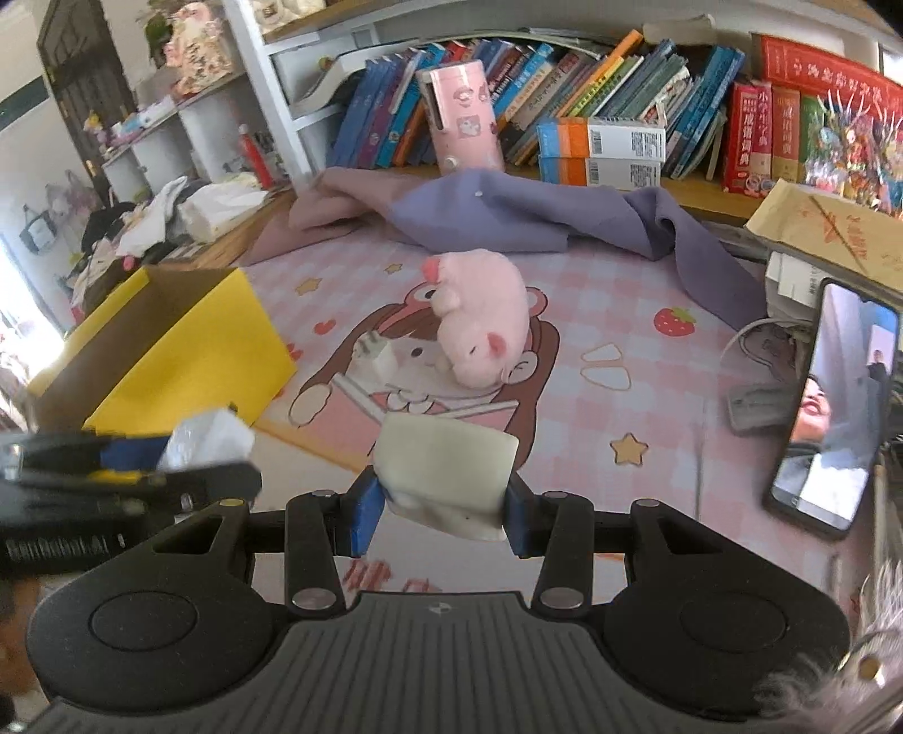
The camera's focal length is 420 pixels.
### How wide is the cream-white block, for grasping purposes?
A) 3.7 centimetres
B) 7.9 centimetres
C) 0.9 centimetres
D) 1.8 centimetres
A) 3.7 centimetres

